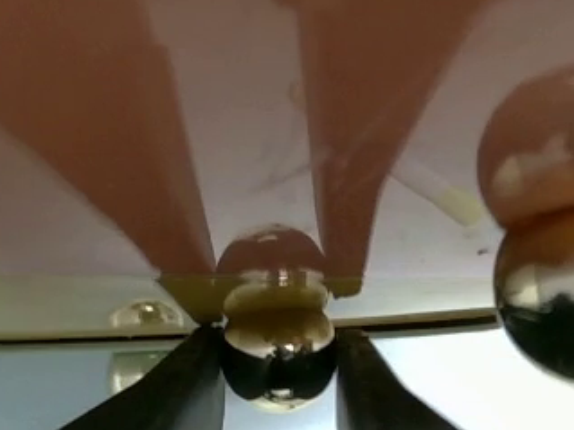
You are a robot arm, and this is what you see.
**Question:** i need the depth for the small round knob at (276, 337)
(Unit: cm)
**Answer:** 13.6 centimeters

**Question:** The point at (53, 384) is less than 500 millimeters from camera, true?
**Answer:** yes

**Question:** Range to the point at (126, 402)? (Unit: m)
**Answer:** 0.099 meters

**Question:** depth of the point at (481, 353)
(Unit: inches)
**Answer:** 13.4 inches

